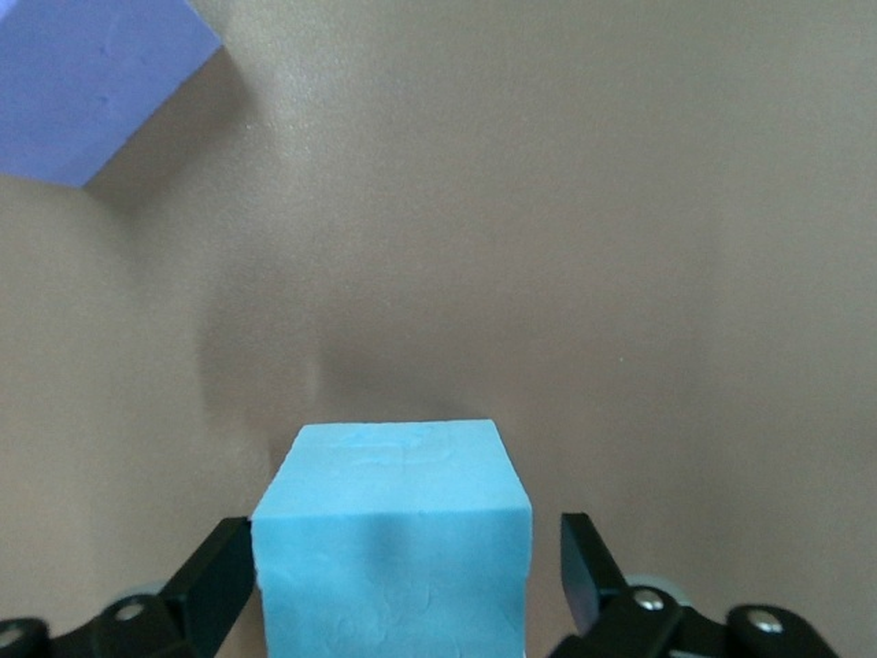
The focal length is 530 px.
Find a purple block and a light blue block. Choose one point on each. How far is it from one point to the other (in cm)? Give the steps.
Purple block: pixel (89, 67), depth ≈ 12.0 cm
Light blue block: pixel (393, 527), depth ≈ 11.2 cm
Offset in the image plane ≈ 12.4 cm
Depth offset = 12.0 - 11.2 = 0.8 cm
Total distance = sqrt(offset in the image plane^2 + depth offset^2) = sqrt(12.4^2 + 0.8^2) = 12.4 cm
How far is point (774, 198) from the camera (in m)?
0.164
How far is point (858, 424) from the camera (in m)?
0.178
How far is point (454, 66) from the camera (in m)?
0.153
